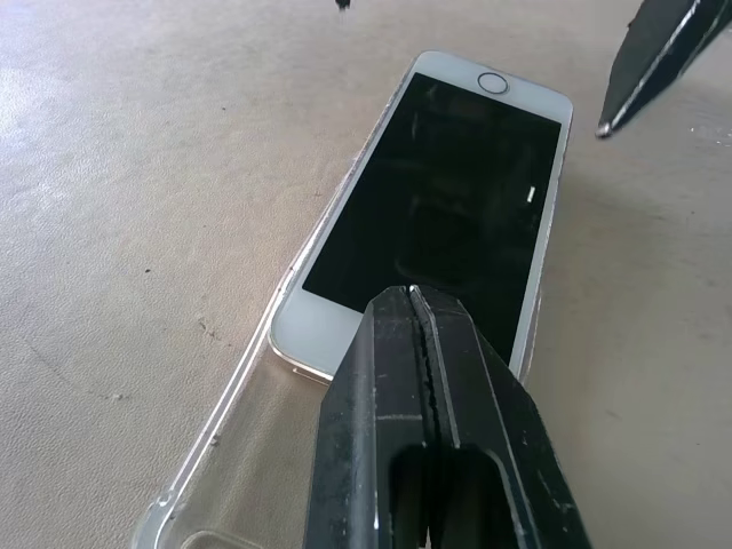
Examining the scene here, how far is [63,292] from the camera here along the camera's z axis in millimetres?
105

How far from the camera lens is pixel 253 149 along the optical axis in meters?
0.14

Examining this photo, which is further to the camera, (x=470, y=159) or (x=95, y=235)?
(x=470, y=159)

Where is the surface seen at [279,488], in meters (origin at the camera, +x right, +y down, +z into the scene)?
(-0.017, 0.042, 0.089)

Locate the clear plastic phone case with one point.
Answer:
(229, 459)

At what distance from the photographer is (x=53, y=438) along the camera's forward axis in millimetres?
87

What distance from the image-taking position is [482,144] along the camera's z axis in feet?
0.46

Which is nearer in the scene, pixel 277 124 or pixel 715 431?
pixel 715 431

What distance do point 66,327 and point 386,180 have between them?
0.09 m

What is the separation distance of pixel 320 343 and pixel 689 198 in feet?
0.49

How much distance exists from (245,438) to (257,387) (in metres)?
0.01

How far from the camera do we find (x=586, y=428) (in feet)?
0.34

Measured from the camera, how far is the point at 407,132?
0.14 metres

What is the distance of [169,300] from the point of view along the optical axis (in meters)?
0.11

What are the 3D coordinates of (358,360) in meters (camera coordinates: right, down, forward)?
(-0.001, 0.013, 0.068)

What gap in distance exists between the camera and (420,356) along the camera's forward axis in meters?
0.07

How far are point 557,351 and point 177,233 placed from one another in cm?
10.4

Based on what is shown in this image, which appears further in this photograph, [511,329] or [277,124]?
[277,124]
